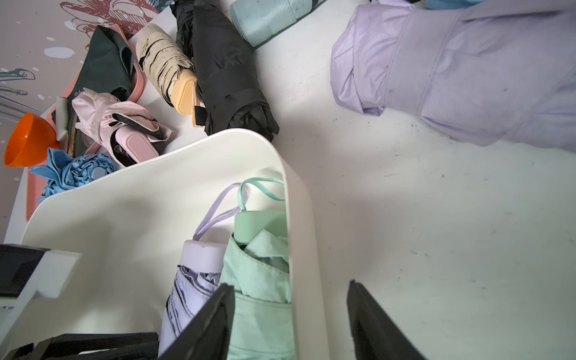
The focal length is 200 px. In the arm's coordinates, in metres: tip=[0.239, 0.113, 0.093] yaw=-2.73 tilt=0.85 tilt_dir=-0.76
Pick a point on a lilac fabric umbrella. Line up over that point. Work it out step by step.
Lilac fabric umbrella: pixel (477, 68)
Spot straight below the gripper: (330, 272)
Error right in the image ≈ 0.104 m
Error up in the image ≈ 0.113 m
Image right, in the arm's axes = (cos(yaw), sin(yaw)) = (cos(-2.73), sin(-2.73)) = (-0.916, -0.400)
Image up, in the arm's axes = (-sin(yaw), cos(yaw)) = (0.400, -0.916)
Move = error right * image right + error up * image up = 0.104 * (-0.916, -0.400) + 0.113 * (0.400, -0.916) = (-0.050, -0.145) m
New position = tip + move = (0.239, 0.113) + (-0.050, -0.145) = (0.189, -0.032) m
Length of the move = sqrt((-0.050)^2 + (-0.145)^2) = 0.153 m
Lined up already (within 0.02 m)? 0.153 >= 0.02, so no
